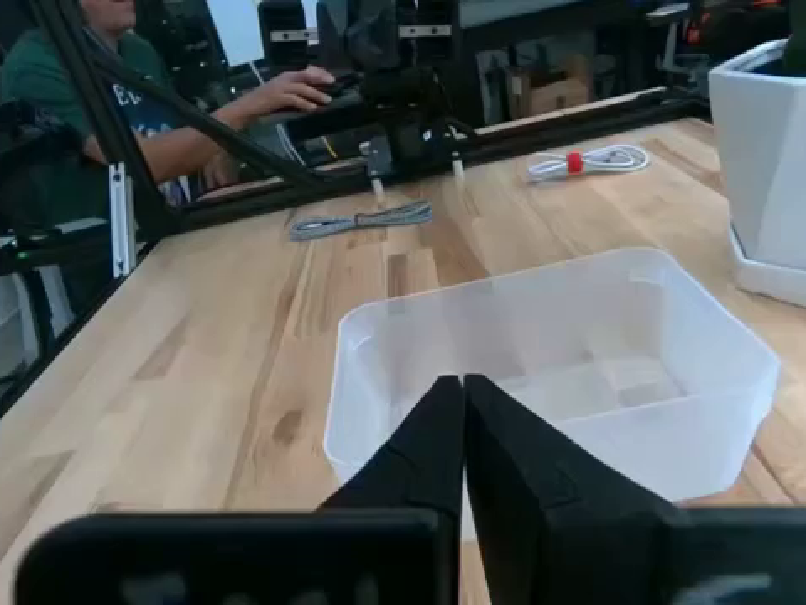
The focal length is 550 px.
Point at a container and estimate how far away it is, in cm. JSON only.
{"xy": [596, 333], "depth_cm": 34.7}
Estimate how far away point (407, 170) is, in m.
0.735
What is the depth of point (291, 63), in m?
0.548
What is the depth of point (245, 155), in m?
0.730
